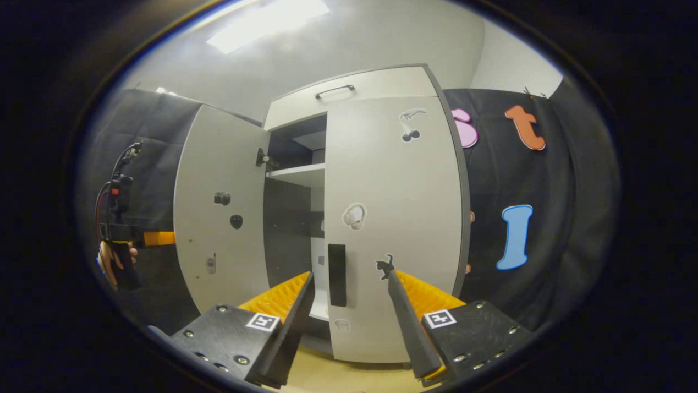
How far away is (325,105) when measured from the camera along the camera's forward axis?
0.40 m

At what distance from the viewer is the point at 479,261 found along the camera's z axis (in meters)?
0.54

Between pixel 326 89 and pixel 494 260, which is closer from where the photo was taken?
pixel 326 89

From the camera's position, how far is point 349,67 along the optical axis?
4.007ft

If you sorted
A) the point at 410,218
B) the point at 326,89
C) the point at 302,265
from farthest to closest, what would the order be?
the point at 302,265 → the point at 326,89 → the point at 410,218

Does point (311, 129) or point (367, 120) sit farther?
point (311, 129)

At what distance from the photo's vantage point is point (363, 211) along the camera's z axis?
308mm

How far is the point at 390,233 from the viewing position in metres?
0.29

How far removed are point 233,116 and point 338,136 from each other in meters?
0.30

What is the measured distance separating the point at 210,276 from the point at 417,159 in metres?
0.51

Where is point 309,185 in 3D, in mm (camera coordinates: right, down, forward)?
(-150, -49, 668)

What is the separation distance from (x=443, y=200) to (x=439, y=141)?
124 millimetres

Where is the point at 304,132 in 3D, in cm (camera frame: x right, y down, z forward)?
(-13.5, -22.4, 50.2)

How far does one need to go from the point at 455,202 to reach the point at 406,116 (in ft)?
0.68

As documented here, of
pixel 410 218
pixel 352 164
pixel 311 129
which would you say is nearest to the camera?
pixel 410 218

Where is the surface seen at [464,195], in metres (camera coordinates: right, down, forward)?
(0.201, -0.003, 0.263)

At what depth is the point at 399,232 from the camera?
0.29 metres

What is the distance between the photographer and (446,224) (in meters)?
0.26

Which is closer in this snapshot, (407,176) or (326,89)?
(407,176)

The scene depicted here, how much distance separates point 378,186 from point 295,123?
12.72 inches

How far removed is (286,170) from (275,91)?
123.0 centimetres

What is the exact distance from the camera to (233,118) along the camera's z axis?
0.35 metres

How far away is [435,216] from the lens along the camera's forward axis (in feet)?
0.89
